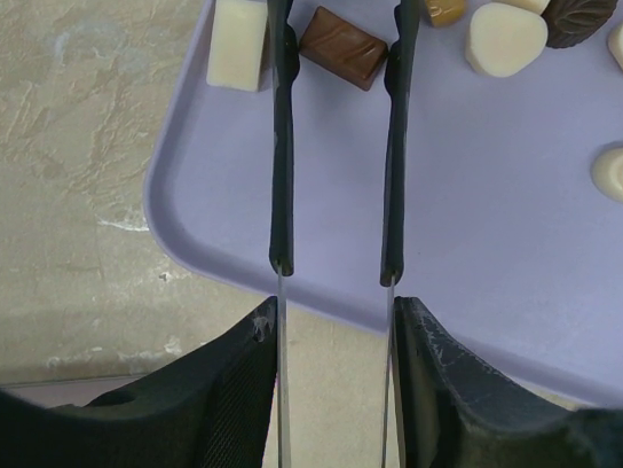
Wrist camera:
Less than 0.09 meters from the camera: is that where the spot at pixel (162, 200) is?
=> No.
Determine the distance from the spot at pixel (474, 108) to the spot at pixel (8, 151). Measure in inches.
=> 8.3
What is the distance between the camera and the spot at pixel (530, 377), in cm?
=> 23.1
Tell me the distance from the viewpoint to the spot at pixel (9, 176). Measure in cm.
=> 23.4
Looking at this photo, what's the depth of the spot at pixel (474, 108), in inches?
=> 8.7
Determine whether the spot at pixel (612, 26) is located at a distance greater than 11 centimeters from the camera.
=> Yes.
